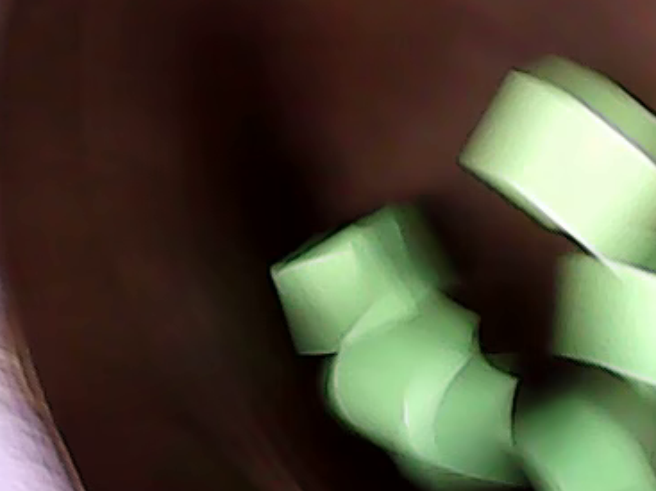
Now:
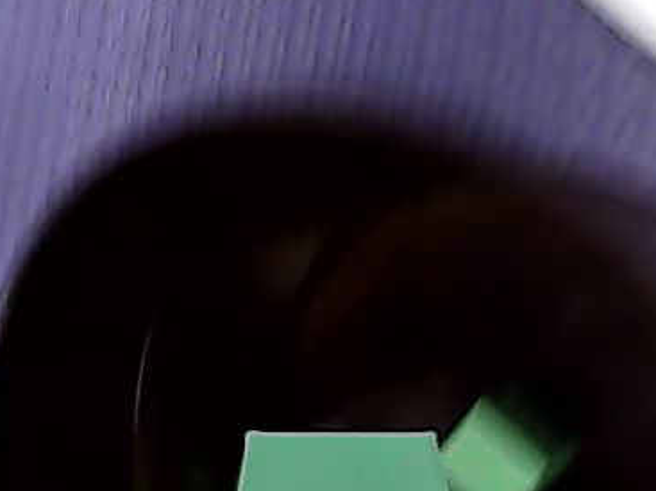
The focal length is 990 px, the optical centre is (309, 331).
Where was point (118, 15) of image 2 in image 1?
out of view
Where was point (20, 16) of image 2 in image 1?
out of view
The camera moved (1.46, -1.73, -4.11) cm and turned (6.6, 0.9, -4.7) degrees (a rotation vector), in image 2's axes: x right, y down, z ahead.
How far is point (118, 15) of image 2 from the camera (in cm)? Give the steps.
In image 1: out of view, so can't triangulate
Depth ≈ 27.1 cm
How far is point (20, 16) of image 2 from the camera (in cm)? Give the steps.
In image 1: out of view, so can't triangulate
Depth ≈ 28.9 cm
